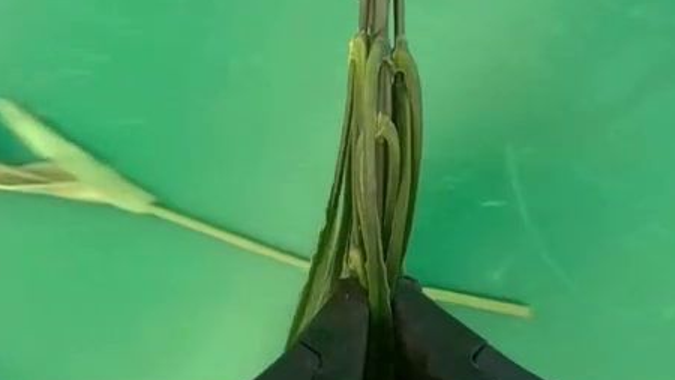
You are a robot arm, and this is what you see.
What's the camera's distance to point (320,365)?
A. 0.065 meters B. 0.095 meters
A.
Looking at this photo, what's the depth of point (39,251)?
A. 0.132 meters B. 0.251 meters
B.
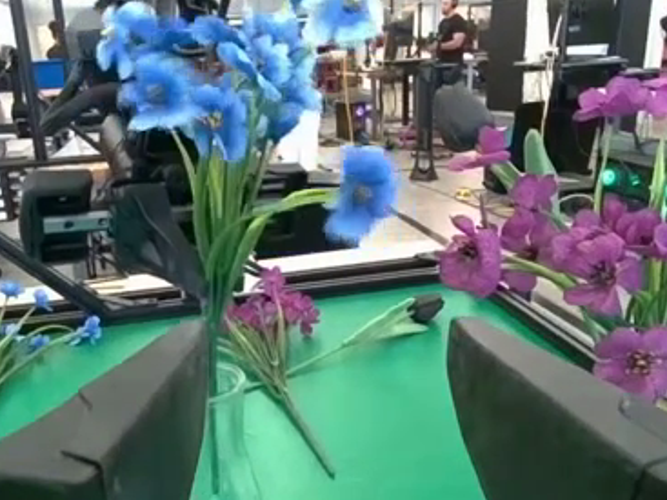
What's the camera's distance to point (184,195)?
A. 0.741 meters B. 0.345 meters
B.
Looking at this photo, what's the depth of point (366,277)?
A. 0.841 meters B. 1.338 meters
A.
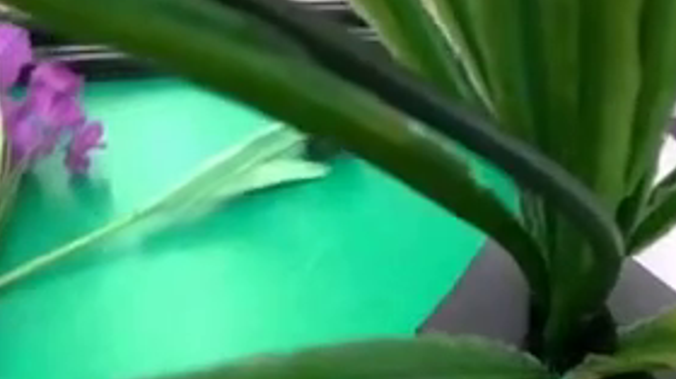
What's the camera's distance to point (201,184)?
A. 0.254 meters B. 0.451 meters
B.
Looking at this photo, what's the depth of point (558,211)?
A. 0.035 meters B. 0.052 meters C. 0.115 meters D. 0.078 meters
D.
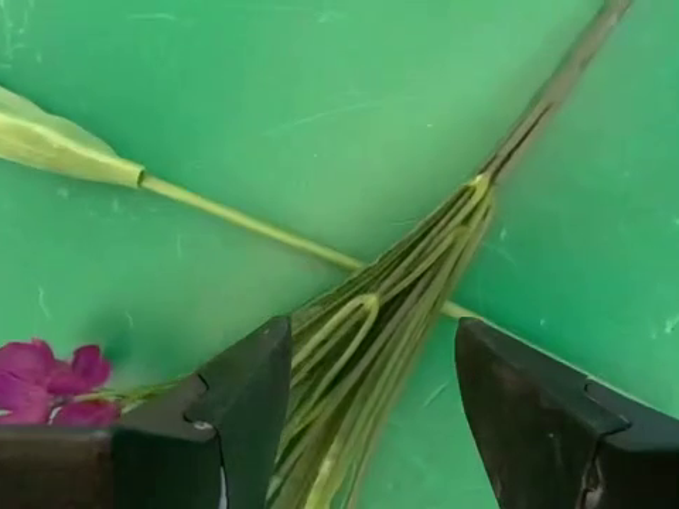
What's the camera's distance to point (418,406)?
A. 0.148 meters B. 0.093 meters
A.
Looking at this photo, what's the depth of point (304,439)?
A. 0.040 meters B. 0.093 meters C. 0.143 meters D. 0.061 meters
C.
